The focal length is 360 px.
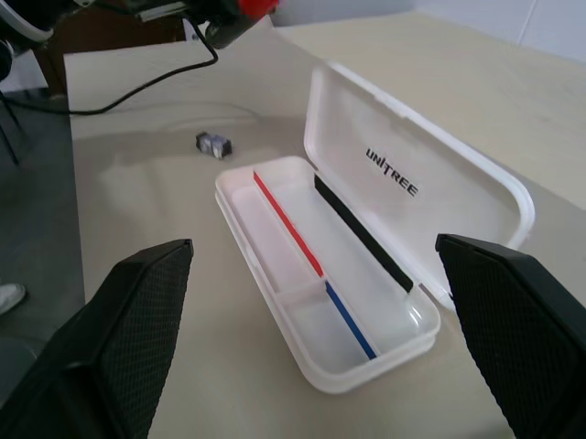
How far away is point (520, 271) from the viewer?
70mm

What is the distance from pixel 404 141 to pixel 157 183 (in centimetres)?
22.8

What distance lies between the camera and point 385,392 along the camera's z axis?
191 millimetres

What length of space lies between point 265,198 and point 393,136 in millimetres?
126

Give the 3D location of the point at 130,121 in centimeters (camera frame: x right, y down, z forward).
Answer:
(-19.0, -11.8, 43.2)

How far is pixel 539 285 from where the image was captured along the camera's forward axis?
0.066 meters

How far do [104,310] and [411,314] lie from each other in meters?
0.196

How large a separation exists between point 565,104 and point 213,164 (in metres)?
0.460

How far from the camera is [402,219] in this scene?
0.759 feet

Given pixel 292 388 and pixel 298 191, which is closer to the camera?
pixel 292 388

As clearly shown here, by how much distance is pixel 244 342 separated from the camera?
0.214m

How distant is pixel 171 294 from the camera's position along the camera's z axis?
0.082 meters

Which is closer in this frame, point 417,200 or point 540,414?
point 540,414

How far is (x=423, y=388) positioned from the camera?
0.192m

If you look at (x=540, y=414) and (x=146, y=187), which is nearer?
(x=540, y=414)

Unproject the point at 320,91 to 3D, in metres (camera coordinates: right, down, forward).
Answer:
(0.025, -0.101, 0.286)

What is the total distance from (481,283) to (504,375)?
19mm

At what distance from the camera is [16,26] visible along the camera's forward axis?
269mm

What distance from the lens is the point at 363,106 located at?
0.792ft

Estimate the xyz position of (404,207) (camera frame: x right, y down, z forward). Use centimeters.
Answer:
(7.3, -0.8, 22.8)

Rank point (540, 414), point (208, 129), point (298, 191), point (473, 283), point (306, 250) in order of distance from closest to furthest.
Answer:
point (540, 414)
point (473, 283)
point (306, 250)
point (298, 191)
point (208, 129)

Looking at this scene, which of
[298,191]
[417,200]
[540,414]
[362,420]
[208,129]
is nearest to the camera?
[540,414]

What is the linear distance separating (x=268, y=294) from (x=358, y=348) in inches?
2.53
